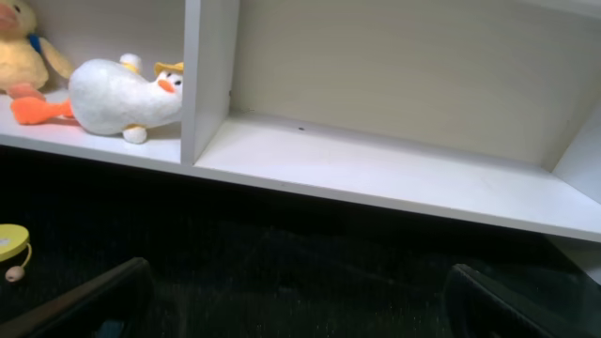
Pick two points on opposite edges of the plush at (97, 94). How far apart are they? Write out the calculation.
Real span ≈ 7.3 cm
Edges: (91, 132), (103, 60)
Span in pixels = √((103 - 91)² + (132 - 60)²) = 73 px
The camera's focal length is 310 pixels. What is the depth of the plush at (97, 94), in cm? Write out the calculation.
Depth = focal length · real span / span in pixels = 310 · 7.3 / 73 = 31.0 cm
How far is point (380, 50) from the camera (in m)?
0.44
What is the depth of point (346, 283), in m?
0.33
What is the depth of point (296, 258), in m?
0.35
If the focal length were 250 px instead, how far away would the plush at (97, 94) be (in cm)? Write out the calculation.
Depth = focal length · real span / span in pixels = 250 · 7.3 / 73 = 25.0 cm
